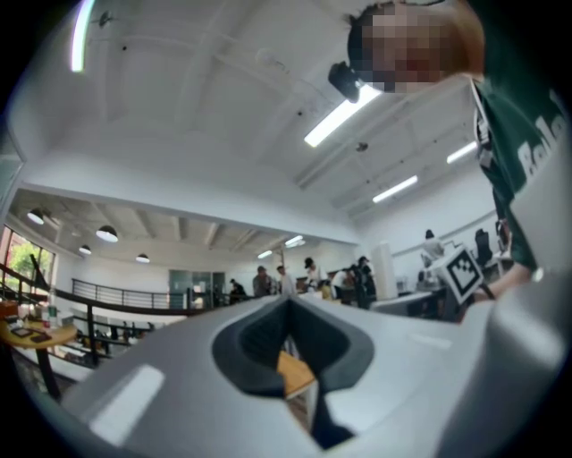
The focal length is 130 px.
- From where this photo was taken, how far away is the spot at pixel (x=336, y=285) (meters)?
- 4.39 metres
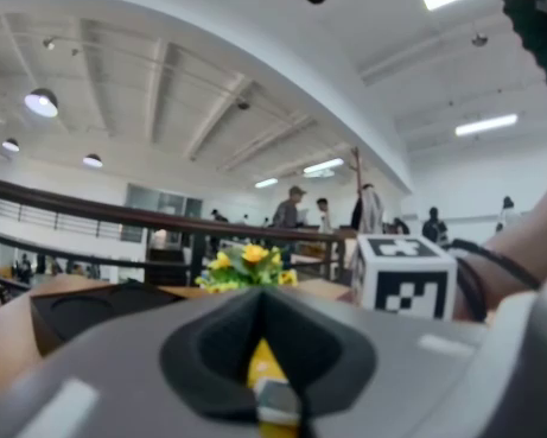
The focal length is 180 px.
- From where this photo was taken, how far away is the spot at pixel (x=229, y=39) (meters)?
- 0.86 metres
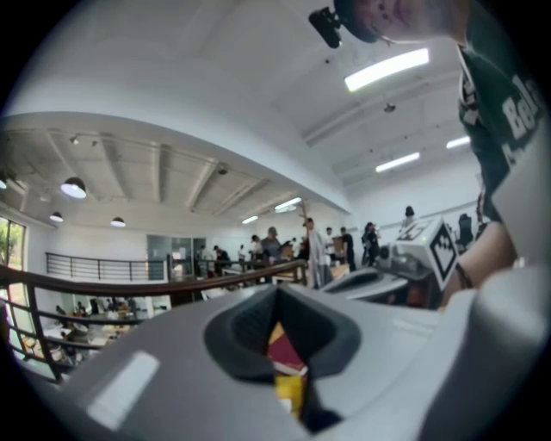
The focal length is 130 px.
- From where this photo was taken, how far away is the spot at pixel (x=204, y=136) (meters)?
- 1.02 metres
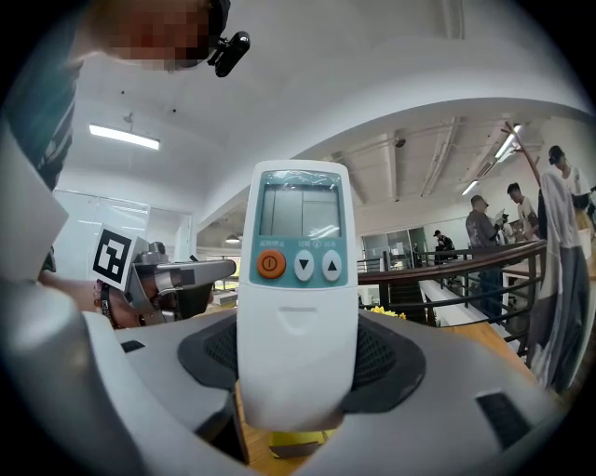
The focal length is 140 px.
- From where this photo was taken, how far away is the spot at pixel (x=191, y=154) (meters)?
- 2.60 metres
